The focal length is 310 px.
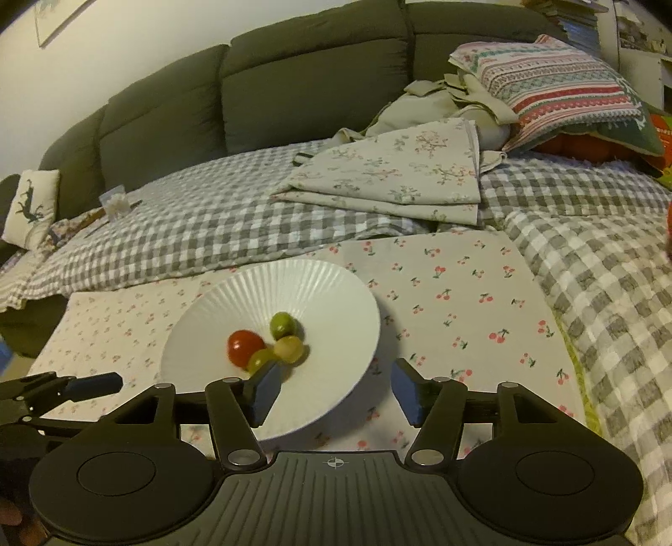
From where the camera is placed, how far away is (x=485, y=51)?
0.434 metres

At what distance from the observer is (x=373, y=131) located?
0.591 m

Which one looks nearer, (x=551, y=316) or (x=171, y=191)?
(x=551, y=316)

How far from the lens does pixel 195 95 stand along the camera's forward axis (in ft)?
2.612

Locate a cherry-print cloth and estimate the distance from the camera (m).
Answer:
(461, 286), 0.300 m

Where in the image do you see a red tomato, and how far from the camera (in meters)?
(242, 347), 0.276 meters

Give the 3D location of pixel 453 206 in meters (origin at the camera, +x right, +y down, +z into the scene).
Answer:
(0.150, -0.109, 0.375)

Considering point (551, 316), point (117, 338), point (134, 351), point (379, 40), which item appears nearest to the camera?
point (551, 316)

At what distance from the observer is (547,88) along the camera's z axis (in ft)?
1.154

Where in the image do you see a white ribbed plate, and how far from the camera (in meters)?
(337, 294), 0.307 meters

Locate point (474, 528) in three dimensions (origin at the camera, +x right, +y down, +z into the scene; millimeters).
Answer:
(22, 38, 36)

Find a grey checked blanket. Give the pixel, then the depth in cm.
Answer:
(588,272), 21.7 cm

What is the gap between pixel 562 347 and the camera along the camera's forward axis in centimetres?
20.3

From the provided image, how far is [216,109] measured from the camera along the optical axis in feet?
2.706

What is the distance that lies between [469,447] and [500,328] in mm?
115

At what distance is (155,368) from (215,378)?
0.346 ft

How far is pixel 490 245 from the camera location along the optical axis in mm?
322

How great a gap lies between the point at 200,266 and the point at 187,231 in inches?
2.89

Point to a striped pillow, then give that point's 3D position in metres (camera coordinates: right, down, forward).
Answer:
(562, 88), at (0.375, -0.336, 0.337)

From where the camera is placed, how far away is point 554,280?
0.808ft

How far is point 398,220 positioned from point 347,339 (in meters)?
0.190

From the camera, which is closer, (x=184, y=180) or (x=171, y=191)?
(x=171, y=191)
